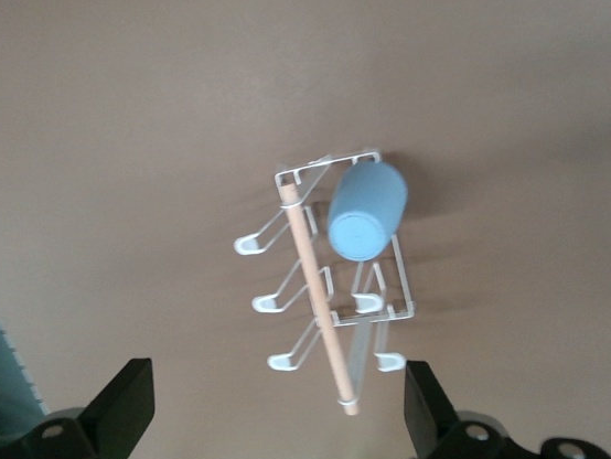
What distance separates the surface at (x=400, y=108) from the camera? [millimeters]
about 495 mm
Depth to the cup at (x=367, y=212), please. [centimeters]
about 39.0 cm
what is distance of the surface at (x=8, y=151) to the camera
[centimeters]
about 64.6 cm
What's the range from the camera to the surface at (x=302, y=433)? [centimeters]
about 70.5 cm
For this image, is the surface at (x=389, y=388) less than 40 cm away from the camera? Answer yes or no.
no
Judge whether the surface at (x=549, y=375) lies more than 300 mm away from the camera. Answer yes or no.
yes
